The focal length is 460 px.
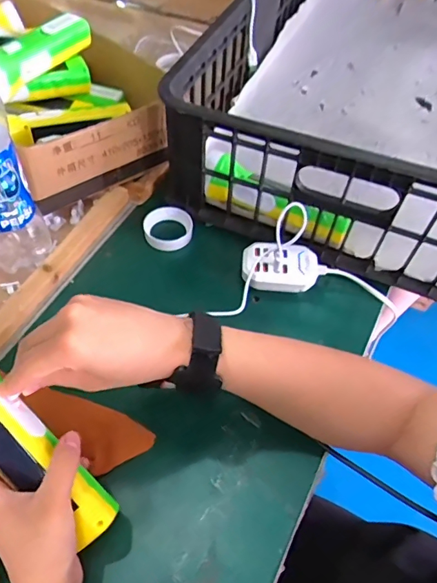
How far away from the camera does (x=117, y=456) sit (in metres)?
0.357

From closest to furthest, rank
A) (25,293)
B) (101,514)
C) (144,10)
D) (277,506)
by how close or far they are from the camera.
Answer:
(101,514), (277,506), (25,293), (144,10)

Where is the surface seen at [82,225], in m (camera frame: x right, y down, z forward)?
(-0.153, -0.074, 0.512)

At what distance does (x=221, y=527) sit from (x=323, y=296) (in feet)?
0.870

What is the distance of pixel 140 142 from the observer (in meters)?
0.519

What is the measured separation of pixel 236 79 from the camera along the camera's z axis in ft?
2.046

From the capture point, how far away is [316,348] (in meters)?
0.366

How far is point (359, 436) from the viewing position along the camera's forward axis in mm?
351

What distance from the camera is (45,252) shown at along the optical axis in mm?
472

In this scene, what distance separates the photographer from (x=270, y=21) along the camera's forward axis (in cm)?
69.4

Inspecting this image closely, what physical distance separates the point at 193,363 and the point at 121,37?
737 millimetres

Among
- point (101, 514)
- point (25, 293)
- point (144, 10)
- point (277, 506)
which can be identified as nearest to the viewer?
point (101, 514)

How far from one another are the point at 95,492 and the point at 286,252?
0.977 ft

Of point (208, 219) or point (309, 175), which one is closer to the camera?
point (309, 175)

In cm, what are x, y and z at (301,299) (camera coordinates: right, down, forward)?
(8.7, 1.0, 49.3)

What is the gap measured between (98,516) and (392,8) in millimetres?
902

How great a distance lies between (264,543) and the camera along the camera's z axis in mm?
334

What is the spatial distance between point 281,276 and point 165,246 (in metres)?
0.136

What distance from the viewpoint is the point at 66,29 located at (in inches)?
22.23

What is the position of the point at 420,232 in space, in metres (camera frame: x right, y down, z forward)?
(0.189, -0.054, 0.454)

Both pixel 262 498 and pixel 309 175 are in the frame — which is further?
pixel 309 175

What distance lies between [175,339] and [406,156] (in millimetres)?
540

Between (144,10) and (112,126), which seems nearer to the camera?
(112,126)
